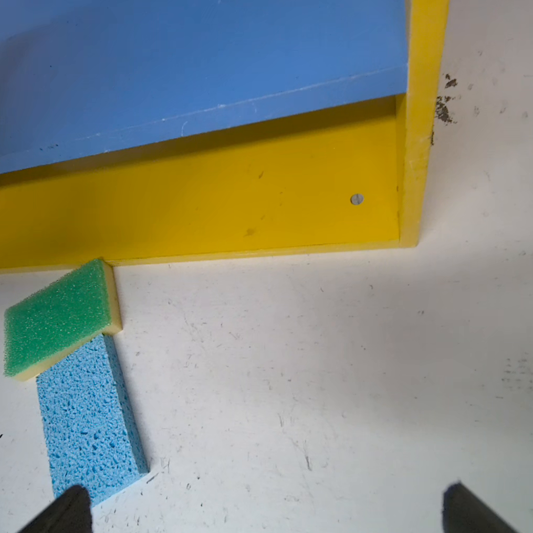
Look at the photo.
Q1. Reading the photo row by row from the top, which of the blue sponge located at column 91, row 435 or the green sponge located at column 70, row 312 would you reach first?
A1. the green sponge

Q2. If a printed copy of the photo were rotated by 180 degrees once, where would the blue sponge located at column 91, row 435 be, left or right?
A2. right

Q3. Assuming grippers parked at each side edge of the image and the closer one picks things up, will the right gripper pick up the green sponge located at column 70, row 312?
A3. no

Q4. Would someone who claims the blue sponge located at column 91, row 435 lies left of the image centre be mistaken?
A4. no

